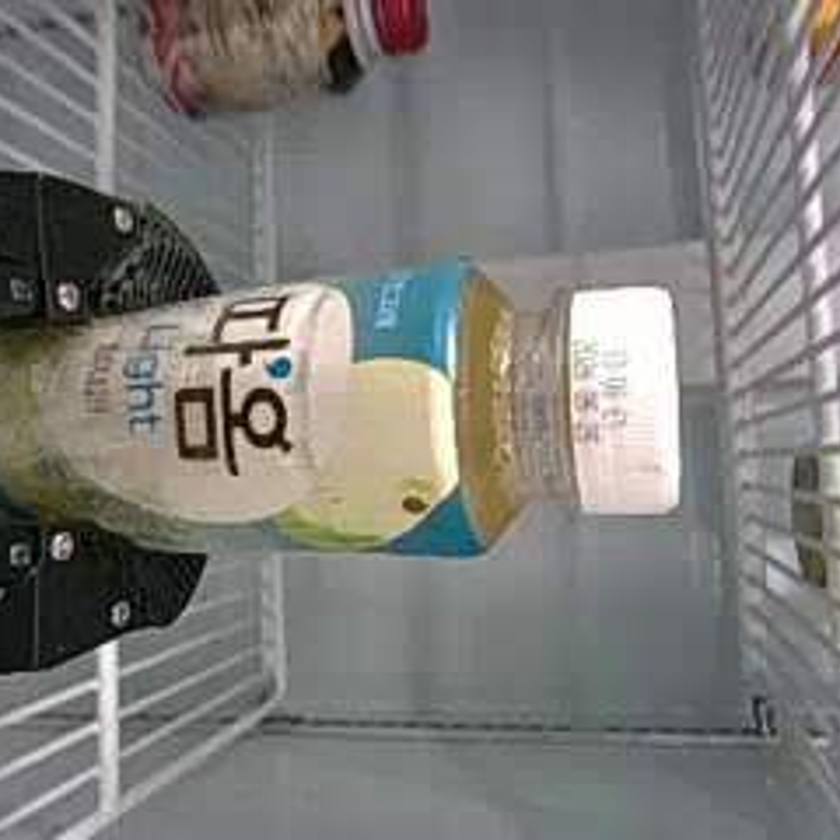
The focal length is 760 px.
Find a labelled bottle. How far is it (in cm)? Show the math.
Location: (239, 54)
Edge pixels: (145, 59), (390, 59)
Size in pixels = 390 - 145 = 245 px
Actual size: about 11.3 cm
Distance from the camera = focal length * actual size / size in pixels = 760 * 11.3 / 245 = 35.1 cm
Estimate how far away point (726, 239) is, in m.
0.424
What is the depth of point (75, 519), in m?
0.141
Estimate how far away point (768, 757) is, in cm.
37.1
